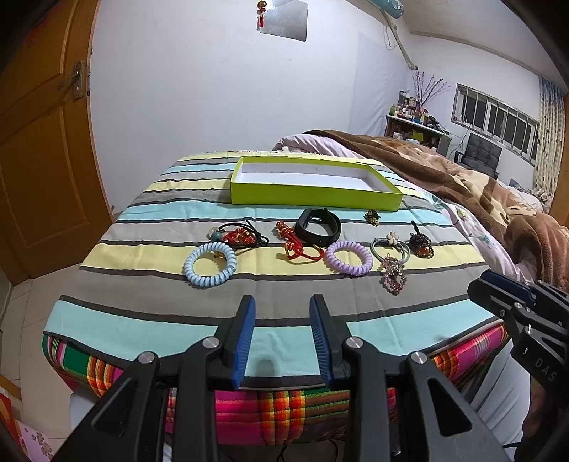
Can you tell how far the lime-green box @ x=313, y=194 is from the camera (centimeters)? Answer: 31.0
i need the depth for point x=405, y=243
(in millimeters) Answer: 265
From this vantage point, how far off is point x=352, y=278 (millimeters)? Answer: 209
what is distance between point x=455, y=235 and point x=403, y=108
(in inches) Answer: 100.7
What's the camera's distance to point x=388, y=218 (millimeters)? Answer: 315
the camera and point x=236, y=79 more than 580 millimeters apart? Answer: Yes
